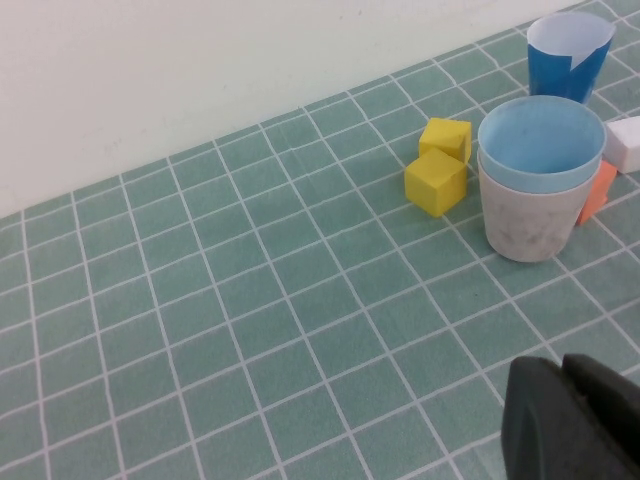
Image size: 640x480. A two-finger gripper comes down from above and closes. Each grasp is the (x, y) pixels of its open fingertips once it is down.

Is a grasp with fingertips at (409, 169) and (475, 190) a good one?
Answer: No

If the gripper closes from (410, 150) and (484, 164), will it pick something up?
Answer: Yes

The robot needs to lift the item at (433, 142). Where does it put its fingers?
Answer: [[388, 189], [486, 161]]

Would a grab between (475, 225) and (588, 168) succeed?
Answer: No

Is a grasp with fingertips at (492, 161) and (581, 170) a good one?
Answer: No

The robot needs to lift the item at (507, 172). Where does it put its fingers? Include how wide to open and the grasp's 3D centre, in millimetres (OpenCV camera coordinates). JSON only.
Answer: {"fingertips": [[466, 161], [610, 171]], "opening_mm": 90, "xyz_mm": [143, -53, 407]}

